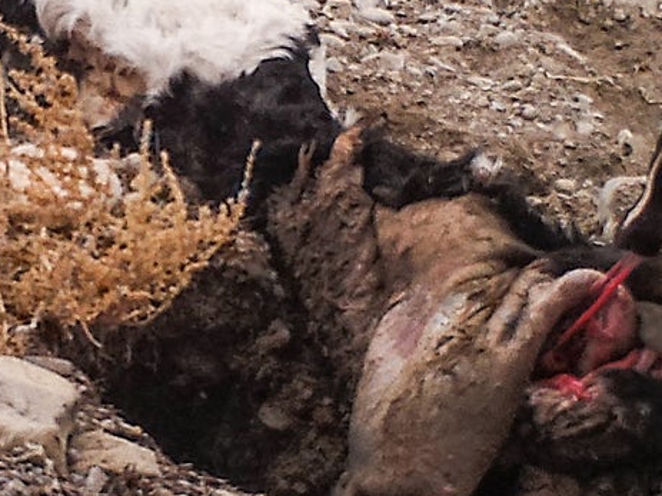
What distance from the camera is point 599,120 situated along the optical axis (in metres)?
1.60

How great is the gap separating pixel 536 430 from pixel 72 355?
531 mm

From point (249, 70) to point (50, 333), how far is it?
0.43 metres

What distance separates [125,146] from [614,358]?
2.39ft

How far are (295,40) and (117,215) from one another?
1.07 feet

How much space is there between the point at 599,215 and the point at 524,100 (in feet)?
0.50

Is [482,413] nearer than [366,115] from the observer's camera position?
Yes

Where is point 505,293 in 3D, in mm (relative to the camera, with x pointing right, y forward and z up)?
(181, 1524, -48)

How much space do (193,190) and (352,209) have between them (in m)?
0.24

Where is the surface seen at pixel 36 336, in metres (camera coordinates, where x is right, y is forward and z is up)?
(-0.33, 1.63, -0.10)

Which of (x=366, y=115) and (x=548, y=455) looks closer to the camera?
(x=548, y=455)

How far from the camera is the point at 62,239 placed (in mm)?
1676

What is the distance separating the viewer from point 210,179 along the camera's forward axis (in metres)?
1.80

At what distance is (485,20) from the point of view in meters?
1.74

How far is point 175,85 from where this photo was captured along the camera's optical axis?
1902 millimetres

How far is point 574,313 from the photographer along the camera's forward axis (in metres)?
1.52

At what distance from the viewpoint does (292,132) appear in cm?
176

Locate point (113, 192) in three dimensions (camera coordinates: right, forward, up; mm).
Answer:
(-259, 1759, 66)

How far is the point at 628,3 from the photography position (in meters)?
1.57

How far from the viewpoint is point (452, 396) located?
4.90ft
